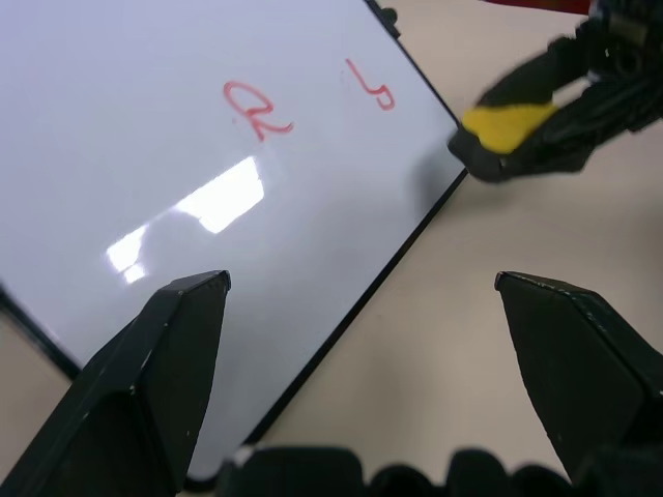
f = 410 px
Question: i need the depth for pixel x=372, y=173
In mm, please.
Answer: Depth: 233 millimetres.

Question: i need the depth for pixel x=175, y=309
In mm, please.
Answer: Depth: 72 millimetres.

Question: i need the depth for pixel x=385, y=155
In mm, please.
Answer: Depth: 245 millimetres.

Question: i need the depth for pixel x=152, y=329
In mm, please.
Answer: Depth: 67 millimetres.

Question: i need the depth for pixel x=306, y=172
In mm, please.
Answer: Depth: 207 millimetres.

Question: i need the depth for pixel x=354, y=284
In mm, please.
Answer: Depth: 201 millimetres.

